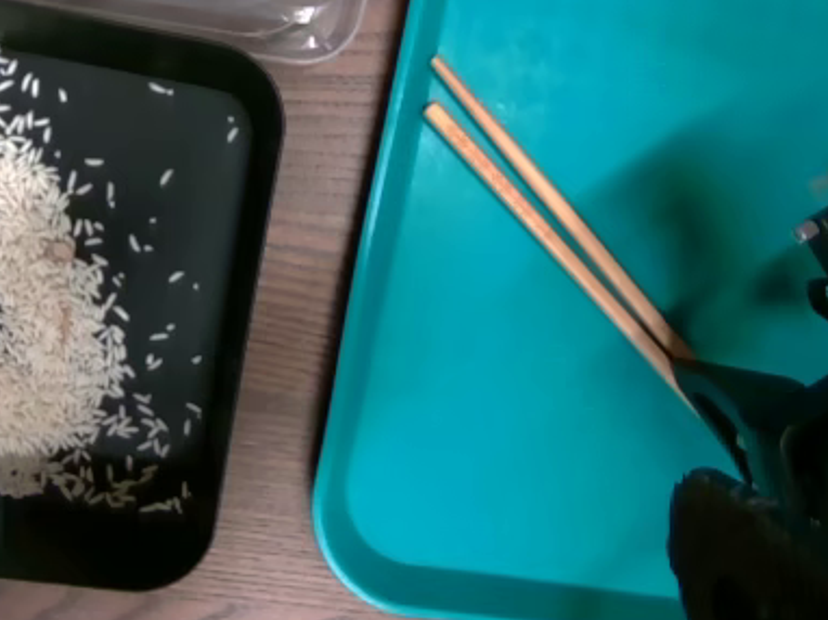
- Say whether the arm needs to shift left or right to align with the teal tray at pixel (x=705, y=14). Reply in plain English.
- Aligning the TCP with the teal tray requires a shift to the right.
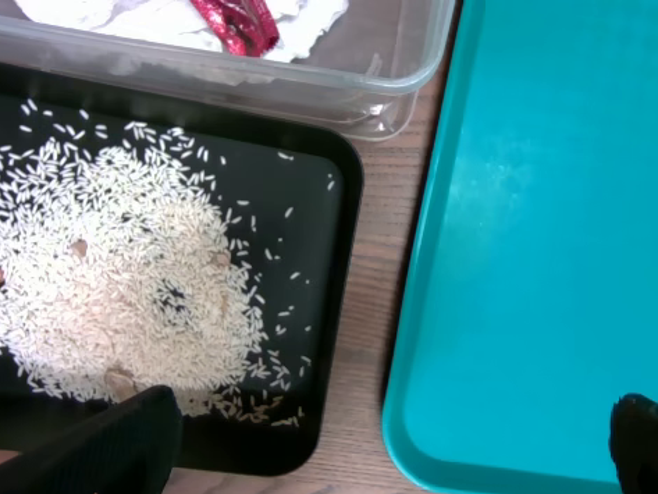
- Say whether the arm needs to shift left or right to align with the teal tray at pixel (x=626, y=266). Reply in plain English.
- Aligning the TCP with the teal tray at pixel (x=626, y=266) requires a shift to the right.
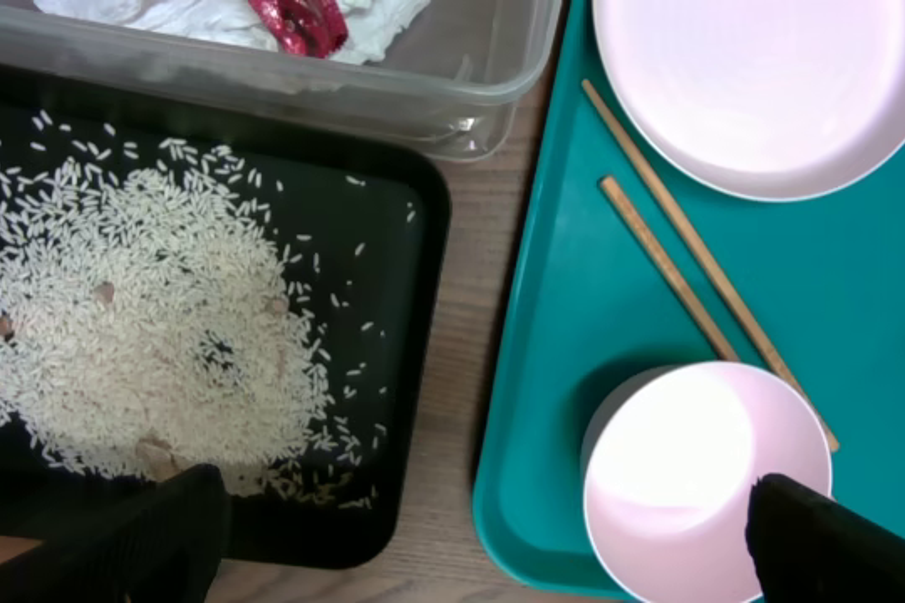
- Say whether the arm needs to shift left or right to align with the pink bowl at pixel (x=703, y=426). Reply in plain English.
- Aligning the TCP with the pink bowl at pixel (x=703, y=426) requires a shift to the right.
